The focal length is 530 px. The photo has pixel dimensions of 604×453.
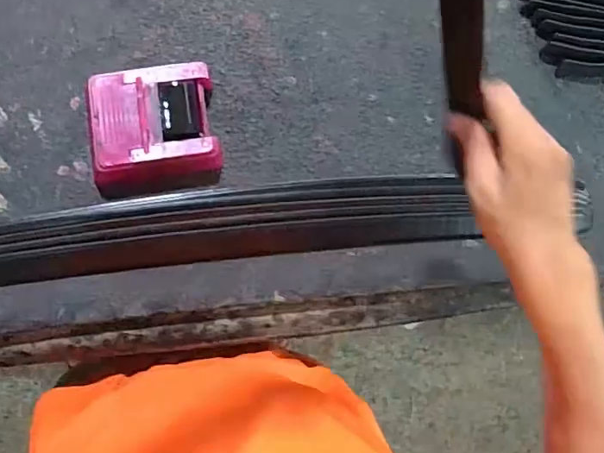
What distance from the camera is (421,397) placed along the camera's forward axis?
4.642ft

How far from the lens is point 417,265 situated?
1.715 ft

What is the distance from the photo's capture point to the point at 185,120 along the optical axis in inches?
17.63

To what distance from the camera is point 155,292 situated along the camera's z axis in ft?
1.48

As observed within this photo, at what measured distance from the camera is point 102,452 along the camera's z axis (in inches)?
11.93

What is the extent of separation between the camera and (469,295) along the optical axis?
55.9 cm

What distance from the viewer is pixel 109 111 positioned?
42.8cm

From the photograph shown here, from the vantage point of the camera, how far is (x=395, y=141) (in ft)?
1.72

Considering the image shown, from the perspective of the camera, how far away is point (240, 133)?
488 mm
